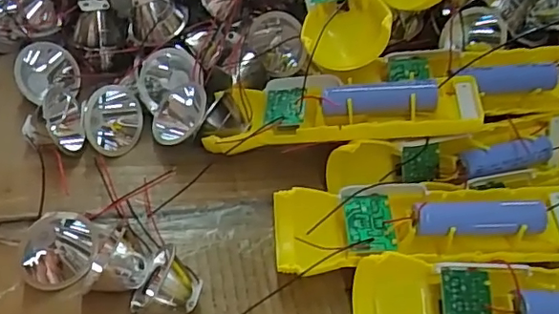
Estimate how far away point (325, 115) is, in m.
0.31
